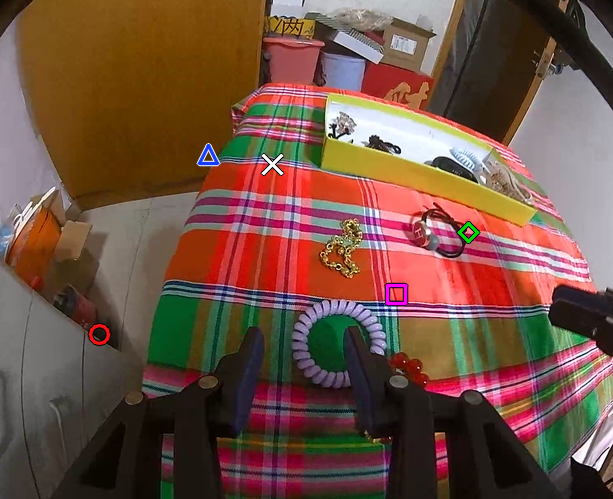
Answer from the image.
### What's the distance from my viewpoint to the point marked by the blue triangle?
Approximately 773 millimeters

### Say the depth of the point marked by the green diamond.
Approximately 213 millimeters

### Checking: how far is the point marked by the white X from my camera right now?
Approximately 226 millimeters

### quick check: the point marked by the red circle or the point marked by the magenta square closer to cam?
The point marked by the magenta square

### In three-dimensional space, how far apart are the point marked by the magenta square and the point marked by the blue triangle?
Approximately 805 millimeters

